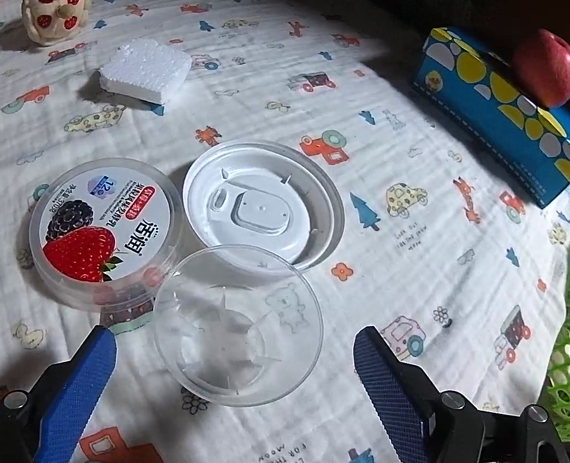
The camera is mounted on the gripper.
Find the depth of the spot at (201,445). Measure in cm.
12.8 cm.
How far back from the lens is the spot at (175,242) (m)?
0.162 m.
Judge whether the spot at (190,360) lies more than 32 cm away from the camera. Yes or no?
No.
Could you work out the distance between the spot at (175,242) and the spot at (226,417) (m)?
0.090 m.
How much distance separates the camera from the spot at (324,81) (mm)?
309 mm.
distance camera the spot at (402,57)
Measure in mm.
406 mm.
